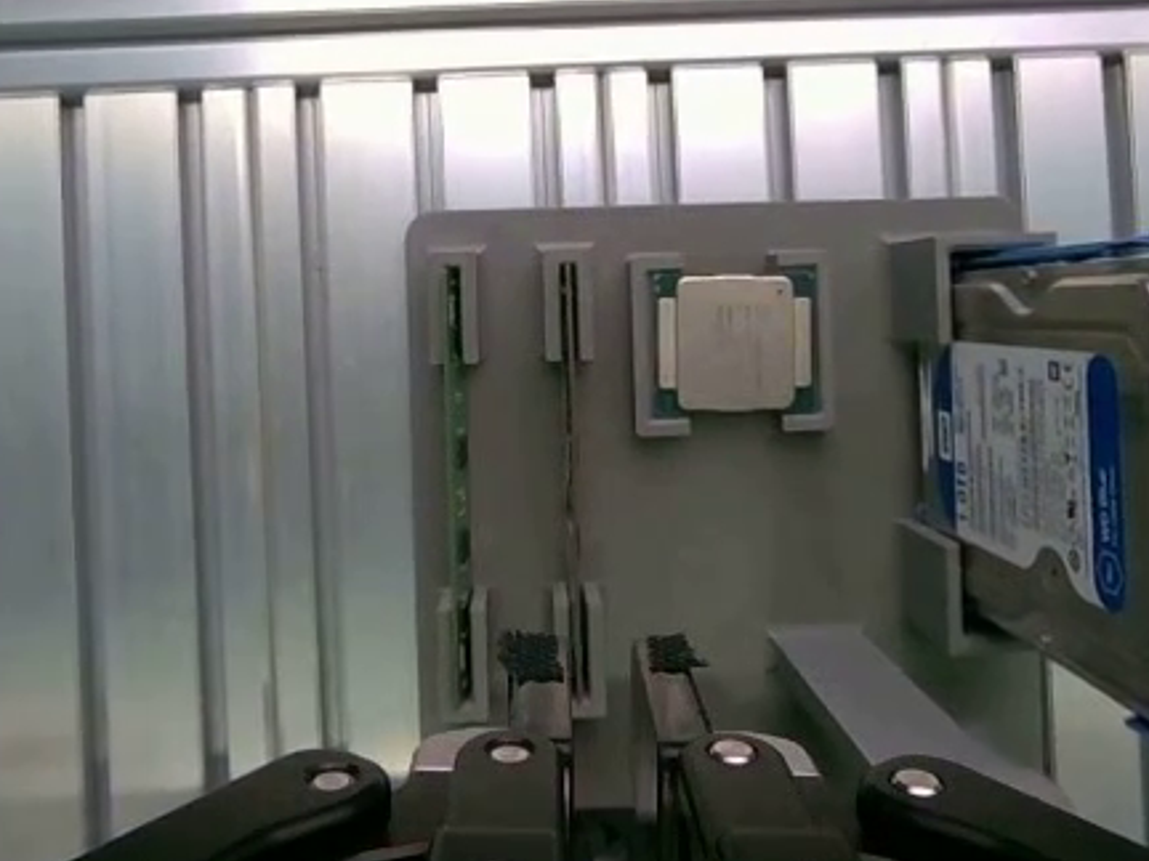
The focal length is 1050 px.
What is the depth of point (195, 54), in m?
0.351
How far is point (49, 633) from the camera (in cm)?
34.2
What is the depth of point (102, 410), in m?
0.345
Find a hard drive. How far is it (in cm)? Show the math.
Location: (1126, 508)
Edges: (1113, 258), (1136, 709)
Apparent span = √((1136 - 1113)² + (709 - 258)²) = 452 px
Real span ≈ 10.0 cm
Depth = focal length × real span / apparent span = 1050 × 10.0 / 452 = 23.2 cm
